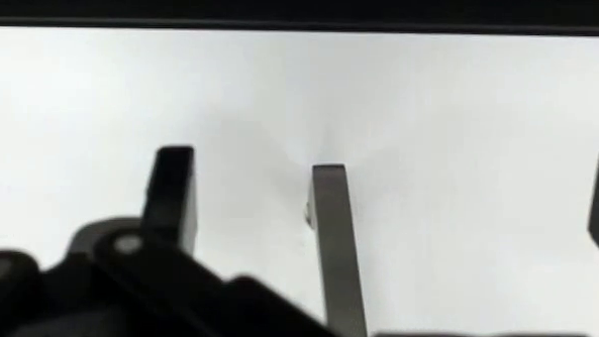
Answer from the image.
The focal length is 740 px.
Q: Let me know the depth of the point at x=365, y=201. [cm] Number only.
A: 28.3
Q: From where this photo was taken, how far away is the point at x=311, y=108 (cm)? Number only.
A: 29.8
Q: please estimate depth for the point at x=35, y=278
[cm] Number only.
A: 10.7
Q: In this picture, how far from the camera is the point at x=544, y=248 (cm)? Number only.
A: 27.8
